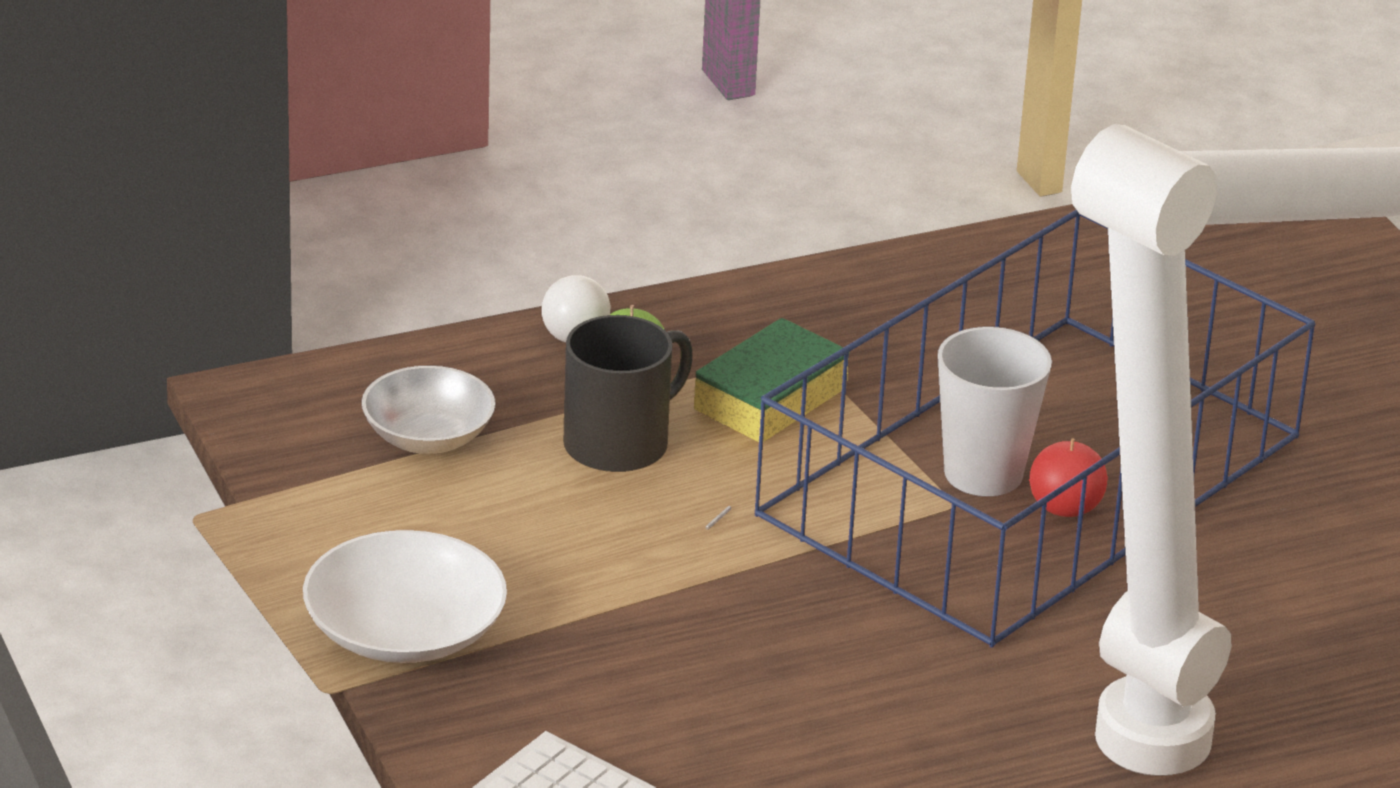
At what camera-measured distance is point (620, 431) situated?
334.1cm

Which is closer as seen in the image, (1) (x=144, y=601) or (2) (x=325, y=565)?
(2) (x=325, y=565)

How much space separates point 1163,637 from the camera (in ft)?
9.896

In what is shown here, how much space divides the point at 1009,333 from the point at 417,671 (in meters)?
0.562

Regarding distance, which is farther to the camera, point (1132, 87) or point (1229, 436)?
point (1132, 87)

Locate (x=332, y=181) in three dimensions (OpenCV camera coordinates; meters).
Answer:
(-0.467, -0.270, 5.385)

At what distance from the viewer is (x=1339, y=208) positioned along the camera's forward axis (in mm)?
2927

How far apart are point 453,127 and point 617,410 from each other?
84.41 inches

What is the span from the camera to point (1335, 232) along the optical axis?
3712mm

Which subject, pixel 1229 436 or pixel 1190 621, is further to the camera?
pixel 1229 436

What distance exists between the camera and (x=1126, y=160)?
2741 mm

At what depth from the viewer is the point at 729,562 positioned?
128.67 inches

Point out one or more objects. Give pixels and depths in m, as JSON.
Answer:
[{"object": "ball", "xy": [573, 304], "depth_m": 3.478}, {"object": "bowl", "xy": [404, 595], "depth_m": 3.209}]

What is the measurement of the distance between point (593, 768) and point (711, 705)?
5.18 inches

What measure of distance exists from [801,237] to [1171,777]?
230.5cm

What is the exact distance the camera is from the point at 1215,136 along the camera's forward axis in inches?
219.31

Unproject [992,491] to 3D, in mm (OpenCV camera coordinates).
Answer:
(231, 77, 3353)

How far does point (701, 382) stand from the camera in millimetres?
3419
